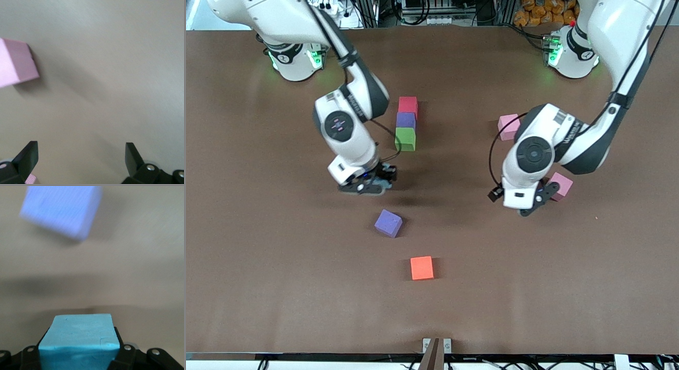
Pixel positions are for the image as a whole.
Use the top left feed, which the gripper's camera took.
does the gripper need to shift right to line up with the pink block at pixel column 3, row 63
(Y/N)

N

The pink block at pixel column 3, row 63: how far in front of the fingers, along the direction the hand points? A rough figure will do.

around 2 in

